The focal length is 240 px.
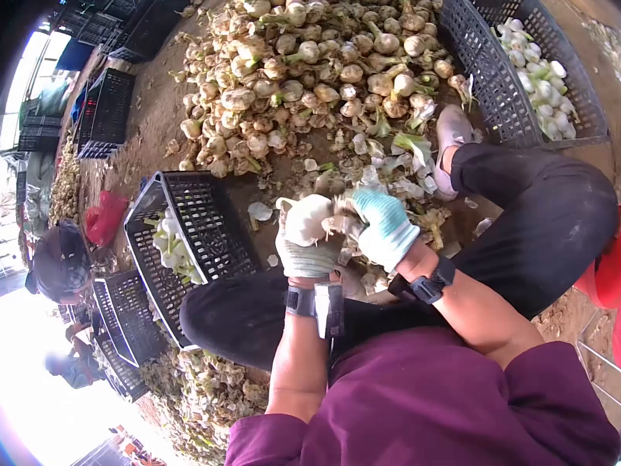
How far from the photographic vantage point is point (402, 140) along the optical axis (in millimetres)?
513

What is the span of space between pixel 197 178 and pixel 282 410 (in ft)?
1.94

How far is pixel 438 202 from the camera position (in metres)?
0.54

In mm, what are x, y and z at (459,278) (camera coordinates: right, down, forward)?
(172, 52, 234)

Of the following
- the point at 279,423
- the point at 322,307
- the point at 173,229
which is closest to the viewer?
the point at 279,423

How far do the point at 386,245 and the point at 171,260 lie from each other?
66.3 cm

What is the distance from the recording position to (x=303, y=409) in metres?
0.23

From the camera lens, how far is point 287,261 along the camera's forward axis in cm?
32.4

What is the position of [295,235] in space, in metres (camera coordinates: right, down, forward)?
(-0.018, 0.003, 0.294)

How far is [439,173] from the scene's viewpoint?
46.6 centimetres

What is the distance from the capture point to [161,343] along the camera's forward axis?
0.97m

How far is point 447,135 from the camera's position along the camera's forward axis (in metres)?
0.44

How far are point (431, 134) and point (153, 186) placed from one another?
74.8cm

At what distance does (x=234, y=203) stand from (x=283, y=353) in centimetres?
53.5

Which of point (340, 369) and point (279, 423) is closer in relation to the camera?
point (279, 423)

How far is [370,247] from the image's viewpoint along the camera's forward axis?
10.32 inches

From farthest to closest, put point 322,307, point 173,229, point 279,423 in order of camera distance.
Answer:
point 173,229
point 322,307
point 279,423

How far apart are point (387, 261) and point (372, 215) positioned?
53mm

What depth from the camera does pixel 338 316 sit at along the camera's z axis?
27.4 centimetres

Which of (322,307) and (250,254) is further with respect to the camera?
(250,254)

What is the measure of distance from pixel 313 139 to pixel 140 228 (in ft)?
2.02

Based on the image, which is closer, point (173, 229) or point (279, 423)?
point (279, 423)

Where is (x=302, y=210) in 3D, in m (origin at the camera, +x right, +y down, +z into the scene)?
(-0.009, -0.027, 0.287)
